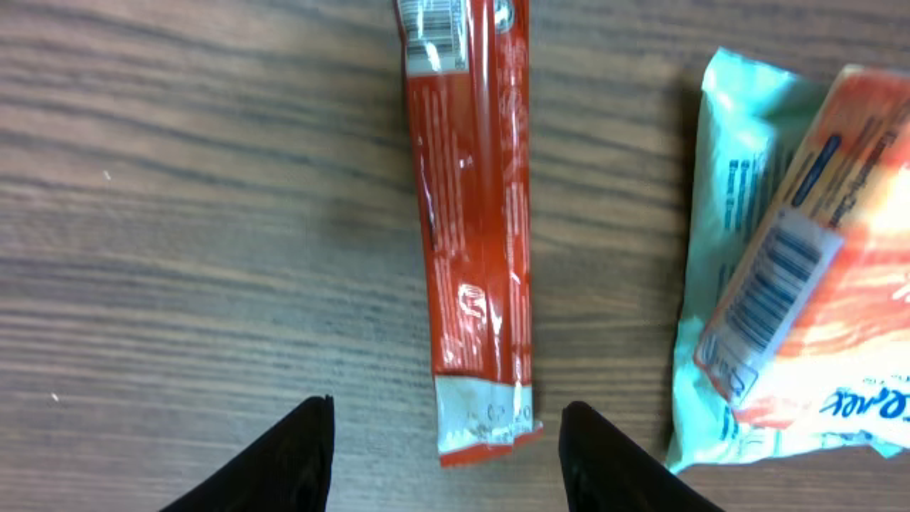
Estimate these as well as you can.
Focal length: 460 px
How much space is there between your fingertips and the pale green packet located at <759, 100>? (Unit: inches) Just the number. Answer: 3.9
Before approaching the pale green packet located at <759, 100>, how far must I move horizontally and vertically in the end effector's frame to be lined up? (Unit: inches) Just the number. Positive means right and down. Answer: 2.7, -2.4
